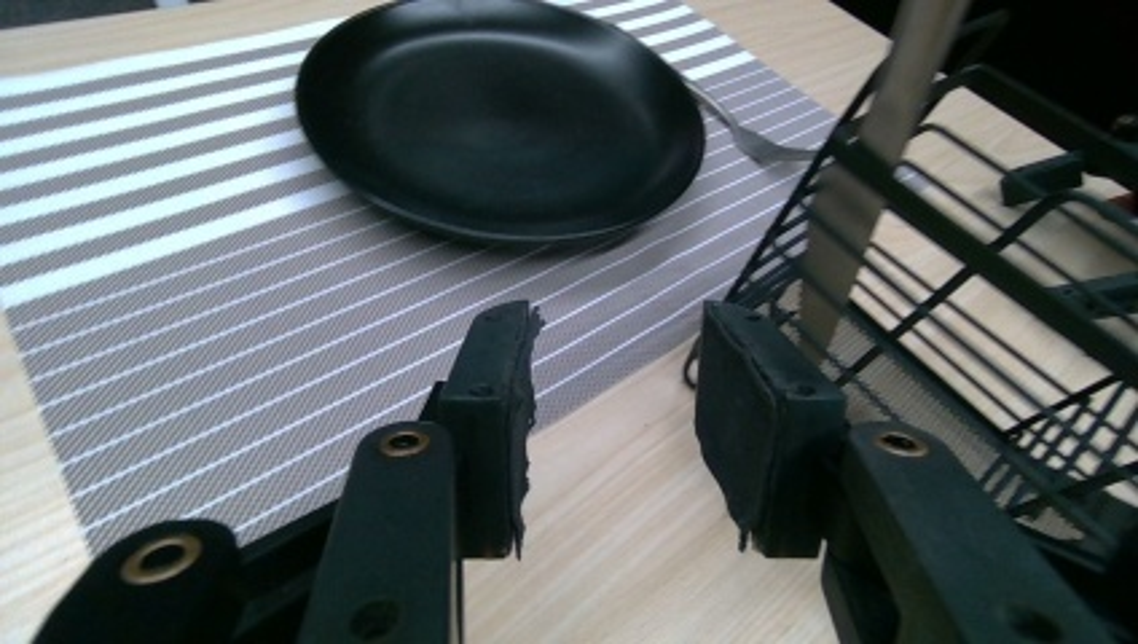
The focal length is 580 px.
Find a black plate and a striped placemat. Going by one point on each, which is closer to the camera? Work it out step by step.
Black plate: pixel (495, 114), depth: about 32.4 cm
Striped placemat: pixel (240, 317), depth: about 23.4 cm
Comparison: 23.4 < 32.4
Answer: striped placemat
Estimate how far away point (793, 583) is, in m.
0.208
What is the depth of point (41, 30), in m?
0.316
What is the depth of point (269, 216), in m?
0.266
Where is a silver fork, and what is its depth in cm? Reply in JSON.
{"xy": [755, 146], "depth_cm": 35.5}
